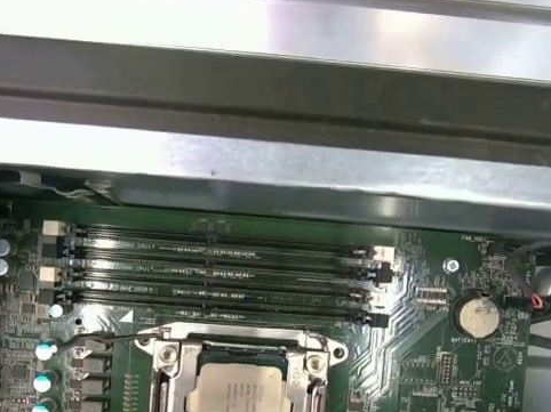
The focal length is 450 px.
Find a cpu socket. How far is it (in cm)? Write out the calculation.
Location: (220, 374)
Endpoints: (150, 396), (324, 409)
Apparent size = √((324 − 150)² + (409 − 396)²) = 174 px
Physical size ≈ 8.3 cm
Distance = focal length × physical size ÷ apparent size = 450 × 8.3 ÷ 174 = 21.5 cm
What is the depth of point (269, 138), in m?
0.069
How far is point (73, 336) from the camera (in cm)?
21.8
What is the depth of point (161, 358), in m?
0.214
